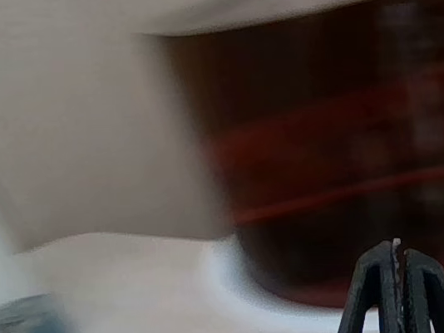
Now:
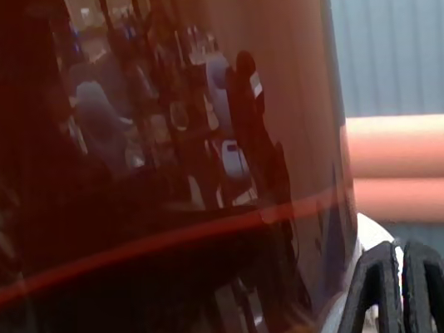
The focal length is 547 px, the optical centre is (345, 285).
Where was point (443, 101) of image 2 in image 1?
out of view
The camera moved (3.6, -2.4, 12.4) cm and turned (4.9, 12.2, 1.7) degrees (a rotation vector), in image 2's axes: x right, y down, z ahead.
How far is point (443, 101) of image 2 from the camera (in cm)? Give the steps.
Same point in image 1: out of view, so can't triangulate
Depth by eye ≈ 99.6 cm
